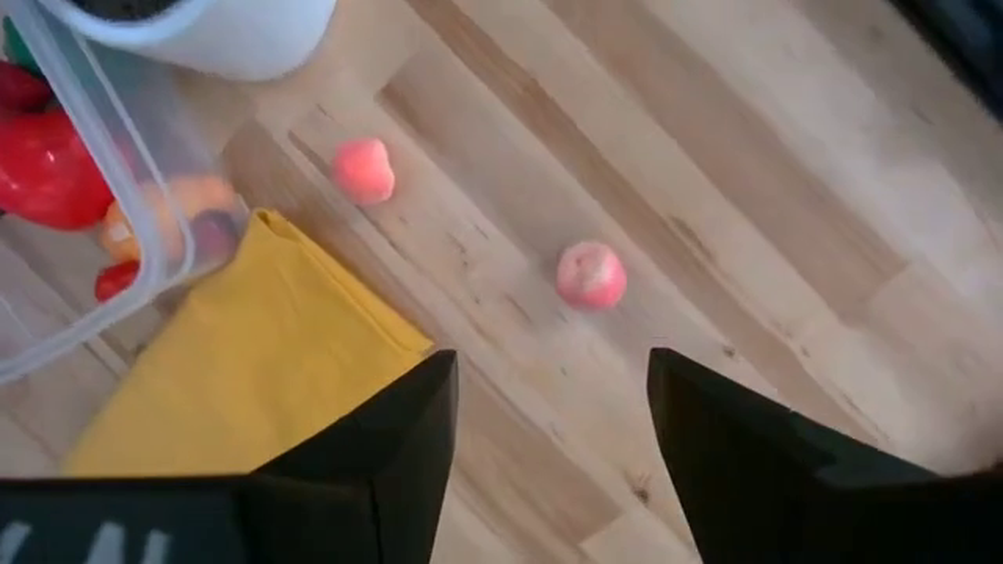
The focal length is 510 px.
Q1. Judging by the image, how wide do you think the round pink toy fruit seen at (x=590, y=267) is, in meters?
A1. 0.030 m

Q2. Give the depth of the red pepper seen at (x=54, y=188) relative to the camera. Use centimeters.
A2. 23.4 cm

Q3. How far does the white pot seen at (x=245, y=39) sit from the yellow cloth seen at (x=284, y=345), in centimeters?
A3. 15.0 cm

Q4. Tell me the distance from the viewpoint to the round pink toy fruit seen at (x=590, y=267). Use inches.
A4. 8.8 in

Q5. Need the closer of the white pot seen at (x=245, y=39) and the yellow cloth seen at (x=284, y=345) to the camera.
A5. The white pot

